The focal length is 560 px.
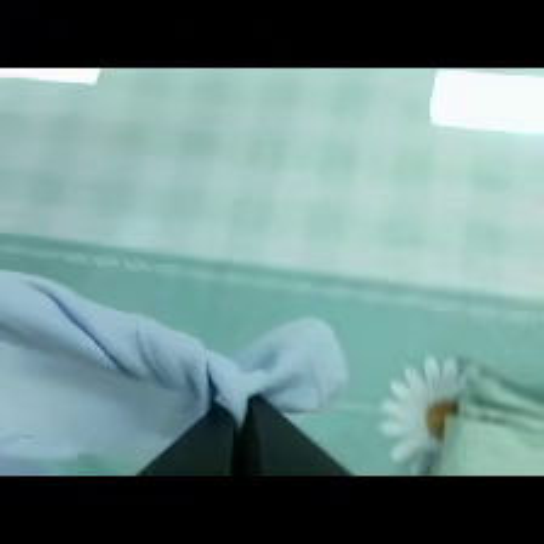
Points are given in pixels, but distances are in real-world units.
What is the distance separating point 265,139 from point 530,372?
36.3 centimetres

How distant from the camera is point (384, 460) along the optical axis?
0.521 meters

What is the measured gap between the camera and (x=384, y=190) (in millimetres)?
594

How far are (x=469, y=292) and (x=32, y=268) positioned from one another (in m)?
0.456

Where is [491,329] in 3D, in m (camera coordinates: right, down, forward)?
(0.248, 0.026, 0.540)

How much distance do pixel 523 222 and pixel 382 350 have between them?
198mm

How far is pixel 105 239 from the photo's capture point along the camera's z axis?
1.988 feet

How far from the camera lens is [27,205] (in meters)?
0.627

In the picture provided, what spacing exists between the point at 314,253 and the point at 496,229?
0.608 ft

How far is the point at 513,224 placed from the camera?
0.568 meters

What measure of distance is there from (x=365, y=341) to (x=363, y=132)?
0.778 feet

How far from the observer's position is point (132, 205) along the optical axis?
2.021 feet

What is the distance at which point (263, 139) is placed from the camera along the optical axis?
2.055 feet

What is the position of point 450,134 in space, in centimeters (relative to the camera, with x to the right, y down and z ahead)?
(23.1, -18.1, 60.2)

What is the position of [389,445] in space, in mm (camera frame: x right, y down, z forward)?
(144, 135, 524)

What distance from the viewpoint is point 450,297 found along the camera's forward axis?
55.2cm

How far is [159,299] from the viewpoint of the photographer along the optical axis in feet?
1.906

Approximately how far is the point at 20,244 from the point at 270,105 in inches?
12.63
